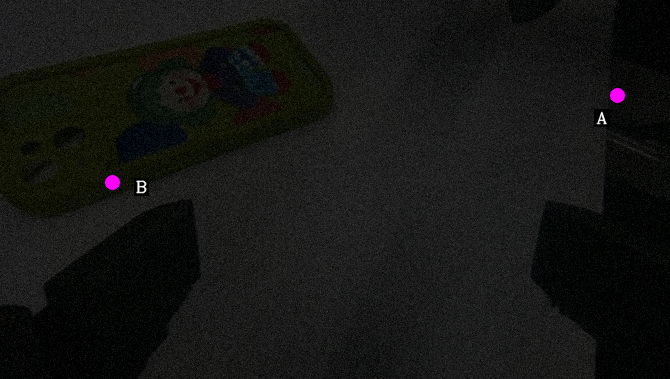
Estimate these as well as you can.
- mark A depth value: 1202mm
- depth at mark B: 141mm
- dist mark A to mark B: 1555mm
